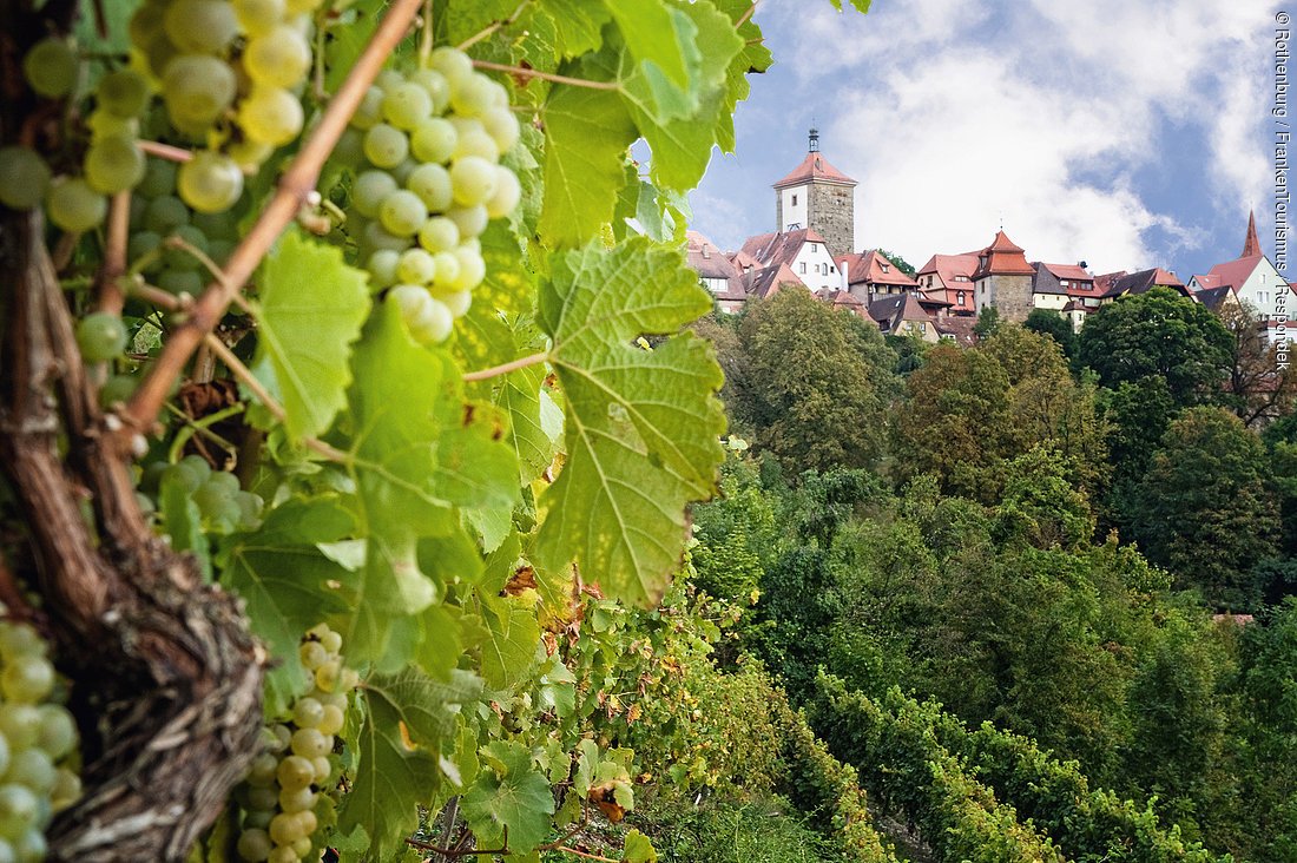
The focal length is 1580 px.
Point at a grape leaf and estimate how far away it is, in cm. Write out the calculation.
Pixel: (627, 416)
Edge pixels: (625, 598), (631, 241)
Apparent span = √((631 − 625)² + (598 − 241)²) = 357 px
Physical span ≈ 18.8 cm
Depth = focal length × physical span / apparent span = 1580 × 18.8 / 357 = 83.2 cm
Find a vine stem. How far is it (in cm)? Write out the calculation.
Pixel: (547, 76)
Edge pixels: (474, 63), (620, 89)
Apparent span = √((620 − 474)² + (89 − 63)²) = 148 px
Physical span ≈ 7.7 cm
Depth = focal length × physical span / apparent span = 1580 × 7.7 / 148 = 82.2 cm
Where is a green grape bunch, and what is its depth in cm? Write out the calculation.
Pixel: (430, 184)
Edge pixels: (417, 340), (443, 47)
Apparent span = √((443 − 417)² + (340 − 47)²) = 294 px
Physical span ≈ 14.8 cm
Depth = focal length × physical span / apparent span = 1580 × 14.8 / 294 = 79.5 cm
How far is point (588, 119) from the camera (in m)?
0.834
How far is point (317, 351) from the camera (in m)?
0.783
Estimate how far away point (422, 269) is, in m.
0.794
